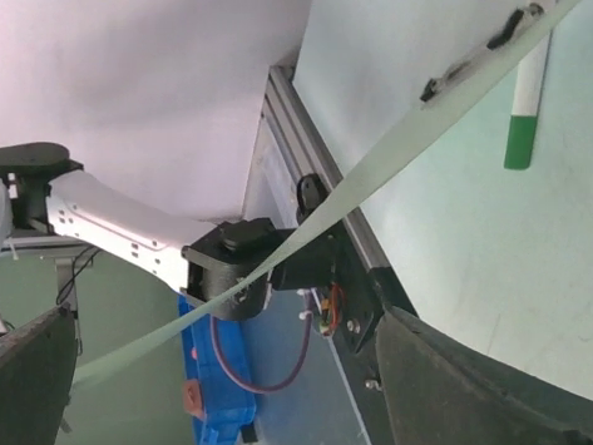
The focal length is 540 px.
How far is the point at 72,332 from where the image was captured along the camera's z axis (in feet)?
0.43

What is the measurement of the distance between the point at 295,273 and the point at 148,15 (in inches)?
14.43

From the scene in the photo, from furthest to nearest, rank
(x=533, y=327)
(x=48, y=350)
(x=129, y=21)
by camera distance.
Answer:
(x=129, y=21)
(x=533, y=327)
(x=48, y=350)

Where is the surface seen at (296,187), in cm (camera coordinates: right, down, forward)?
(-0.2, -4.2, 66.3)

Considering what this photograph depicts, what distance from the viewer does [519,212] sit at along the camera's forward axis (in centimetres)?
33.2

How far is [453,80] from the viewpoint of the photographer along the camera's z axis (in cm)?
38.3

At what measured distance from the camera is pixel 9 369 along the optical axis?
3.64 inches

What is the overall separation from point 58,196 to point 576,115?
0.47m

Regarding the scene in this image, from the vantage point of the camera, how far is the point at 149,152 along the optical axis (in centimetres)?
78.1

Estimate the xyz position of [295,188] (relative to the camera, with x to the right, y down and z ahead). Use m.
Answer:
(-0.004, -0.041, 0.670)

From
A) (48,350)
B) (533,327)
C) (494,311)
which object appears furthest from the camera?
(494,311)

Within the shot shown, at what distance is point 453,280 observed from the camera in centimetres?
39.2

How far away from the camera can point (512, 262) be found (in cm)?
33.9

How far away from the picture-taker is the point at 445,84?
0.39 metres

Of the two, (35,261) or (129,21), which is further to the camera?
(35,261)

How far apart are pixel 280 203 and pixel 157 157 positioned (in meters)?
0.21

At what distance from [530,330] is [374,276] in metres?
0.18

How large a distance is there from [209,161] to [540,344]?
59.9cm

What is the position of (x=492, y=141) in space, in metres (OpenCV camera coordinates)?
(0.119, -0.050, 0.354)

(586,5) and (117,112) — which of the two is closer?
(586,5)

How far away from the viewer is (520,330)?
13.14 inches

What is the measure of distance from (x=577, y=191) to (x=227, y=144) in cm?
58.4

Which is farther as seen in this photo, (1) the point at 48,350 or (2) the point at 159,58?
(2) the point at 159,58
